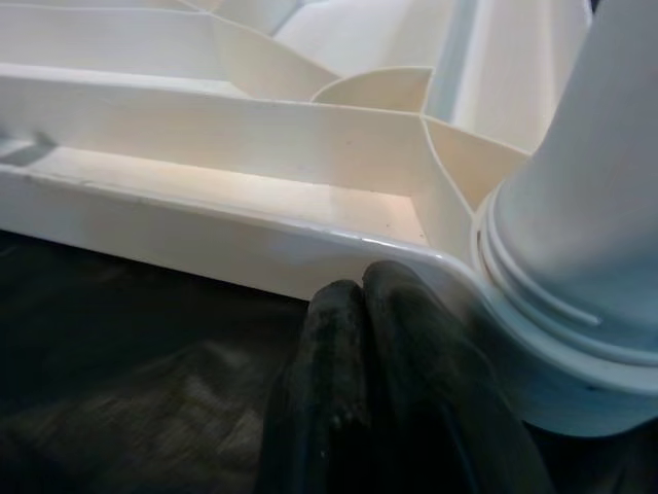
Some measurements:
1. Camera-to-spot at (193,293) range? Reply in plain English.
From the lens, the spot at (193,293) is about 13.3cm away.
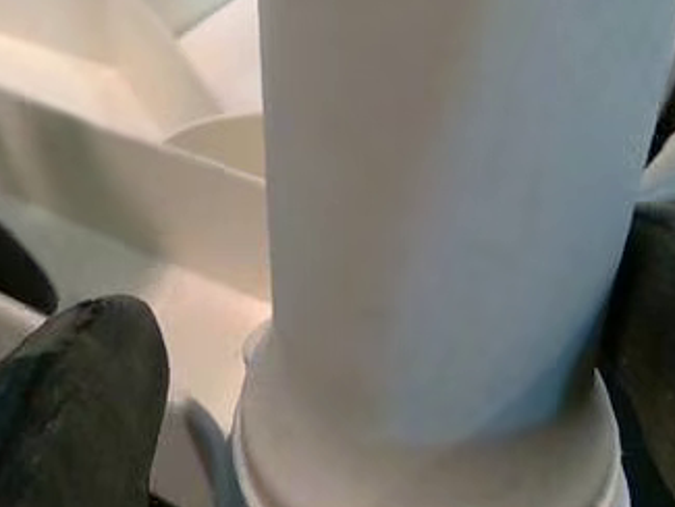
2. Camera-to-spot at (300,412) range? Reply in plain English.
From the lens, the spot at (300,412) is about 9.1cm away.
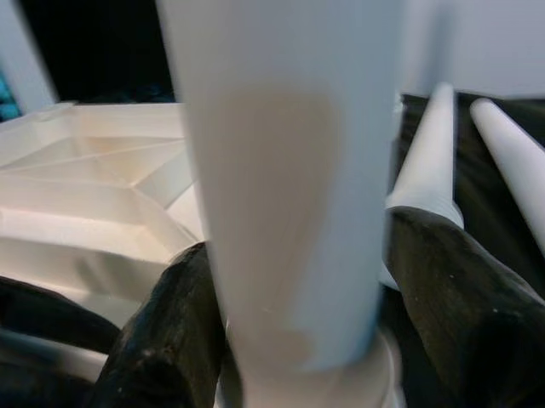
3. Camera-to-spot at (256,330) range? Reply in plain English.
From the lens, the spot at (256,330) is about 6.7cm away.
